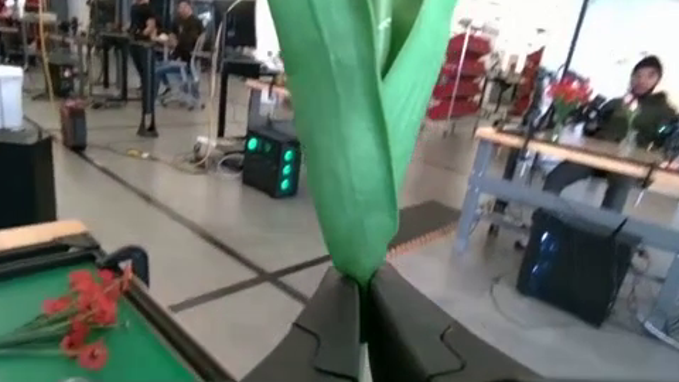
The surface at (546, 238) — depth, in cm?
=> 263.2
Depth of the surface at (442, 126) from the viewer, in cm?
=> 491.6
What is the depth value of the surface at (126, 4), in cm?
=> 478.9
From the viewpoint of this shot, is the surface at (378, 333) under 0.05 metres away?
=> No.
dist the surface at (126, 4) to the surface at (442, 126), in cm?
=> 357.9
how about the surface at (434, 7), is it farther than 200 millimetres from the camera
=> No.
